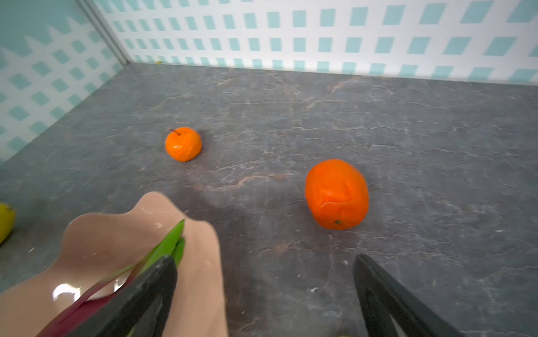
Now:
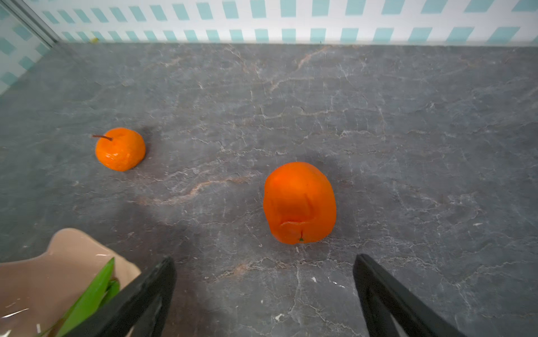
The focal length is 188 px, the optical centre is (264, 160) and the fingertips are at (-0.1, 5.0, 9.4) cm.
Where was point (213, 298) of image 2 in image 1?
[255, 269]
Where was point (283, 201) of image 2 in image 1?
[325, 187]
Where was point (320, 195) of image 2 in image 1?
[356, 186]
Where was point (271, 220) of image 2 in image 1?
[312, 203]
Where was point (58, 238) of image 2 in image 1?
[144, 200]
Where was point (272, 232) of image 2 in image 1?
[312, 215]
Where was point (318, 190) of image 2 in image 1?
[355, 183]
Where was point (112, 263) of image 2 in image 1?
[182, 223]
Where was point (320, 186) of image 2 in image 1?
[356, 180]
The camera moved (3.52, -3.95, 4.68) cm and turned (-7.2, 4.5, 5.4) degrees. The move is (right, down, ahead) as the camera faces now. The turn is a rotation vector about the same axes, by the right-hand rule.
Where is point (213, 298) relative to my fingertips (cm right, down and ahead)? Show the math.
Same point in image 1: (255, 269)
Lens distortion: small
With the camera's turn undone = (255, 269) rotated by (7.2, -4.5, -5.4) degrees = (250, 241)
Disparity in y = 241 - 298 = -57 px
Pixels from centre = 241 - 160 = 81 px
Depth = (focal length * move down - pixels from centre * move ahead) / disparity = (188 * (-3.95) - 81 * 4.68) / (-57) = (-742.6 - 379.08) / (-57) = -1121.68 / (-57) = 19.7 cm
Right of the camera ~ -5.4 cm
Down from the camera ~ 13.5 cm
Offset = (right, down, depth) - fingertips = (-5.4, 13.5, 19.7) - (-0.1, 5.0, 9.4) = (-5.3, 8.5, 10.3) cm
Between the fingers? no
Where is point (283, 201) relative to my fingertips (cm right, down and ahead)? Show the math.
Same point in image 1: (325, 187)
Lens distortion: small
With the camera's turn undone = (325, 187) rotated by (7.2, -4.5, -5.4) degrees = (310, 158)
Disparity in y = 158 - 201 = -43 px
Pixels from centre = 158 - 160 = -2 px
Depth = (focal length * move down - pixels from centre * move ahead) / disparity = (188 * (-3.95) - (-2) * 4.68) / (-43) = (-742.6 - (-9.36)) / (-43) = -733.24 / (-43) = 17.1 cm
Right of the camera ~ 1.7 cm
Down from the camera ~ 3.4 cm
Offset = (right, down, depth) - fingertips = (1.7, 3.4, 17.1) - (-0.1, 5.0, 9.4) = (1.8, -1.6, 7.7) cm
Between the fingers? no
